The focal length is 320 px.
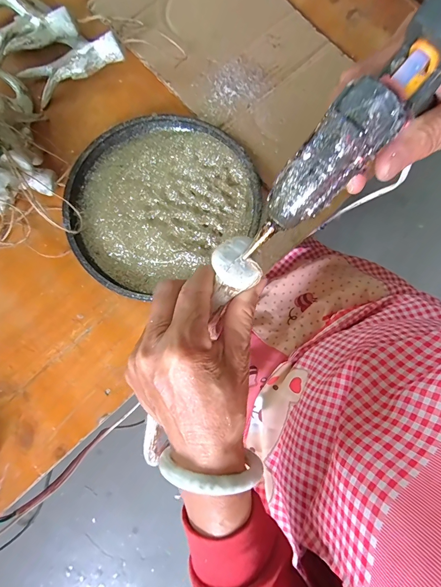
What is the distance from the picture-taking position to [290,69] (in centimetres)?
42.6

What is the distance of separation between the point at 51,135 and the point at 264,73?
0.964ft

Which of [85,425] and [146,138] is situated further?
[146,138]

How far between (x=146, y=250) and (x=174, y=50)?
0.264 m

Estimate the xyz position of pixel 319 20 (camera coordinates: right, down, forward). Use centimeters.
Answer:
(13.8, -38.1, 44.3)

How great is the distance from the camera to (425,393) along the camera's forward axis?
22.0 cm

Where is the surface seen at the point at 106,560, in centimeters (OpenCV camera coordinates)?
(-31.5, 73.6, 87.4)

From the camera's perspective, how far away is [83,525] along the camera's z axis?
882 mm

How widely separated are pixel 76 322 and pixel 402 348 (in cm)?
34.2

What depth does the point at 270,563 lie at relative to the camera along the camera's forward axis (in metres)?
0.215

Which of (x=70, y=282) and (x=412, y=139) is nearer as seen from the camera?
(x=412, y=139)

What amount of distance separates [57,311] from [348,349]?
1.098 ft

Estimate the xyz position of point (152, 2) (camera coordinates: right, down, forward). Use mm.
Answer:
(-96, -410, 447)

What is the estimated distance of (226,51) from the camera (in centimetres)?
42.7

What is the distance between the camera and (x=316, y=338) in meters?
0.400

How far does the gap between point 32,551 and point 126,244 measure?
958mm

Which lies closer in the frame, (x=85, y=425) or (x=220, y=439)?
(x=220, y=439)

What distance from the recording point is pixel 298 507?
29.6 cm

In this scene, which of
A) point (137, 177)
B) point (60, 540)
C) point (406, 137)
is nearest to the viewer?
point (406, 137)

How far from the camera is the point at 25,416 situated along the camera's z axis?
358mm

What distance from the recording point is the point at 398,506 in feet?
0.588

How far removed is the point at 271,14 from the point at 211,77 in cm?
13.3

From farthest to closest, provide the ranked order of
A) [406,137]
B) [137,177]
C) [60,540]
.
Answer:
[60,540]
[137,177]
[406,137]
